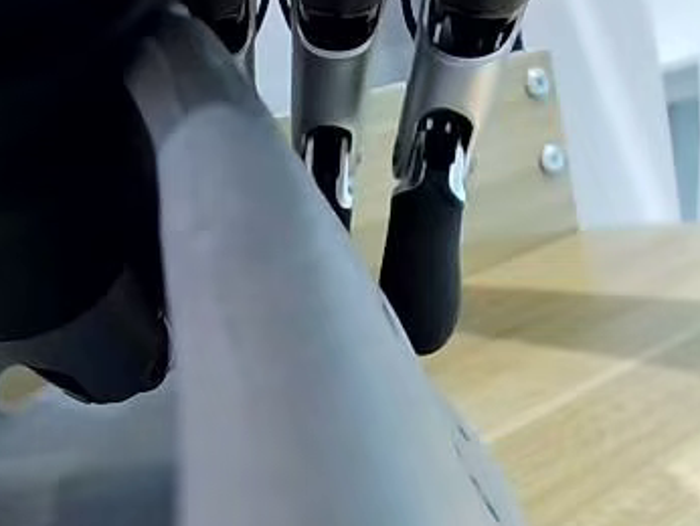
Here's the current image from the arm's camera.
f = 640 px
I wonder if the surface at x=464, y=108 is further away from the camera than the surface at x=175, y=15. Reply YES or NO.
YES
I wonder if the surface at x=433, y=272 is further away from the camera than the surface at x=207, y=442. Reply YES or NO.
YES
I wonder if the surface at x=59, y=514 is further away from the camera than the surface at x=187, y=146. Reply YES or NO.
YES
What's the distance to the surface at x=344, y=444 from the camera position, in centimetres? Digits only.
4.6
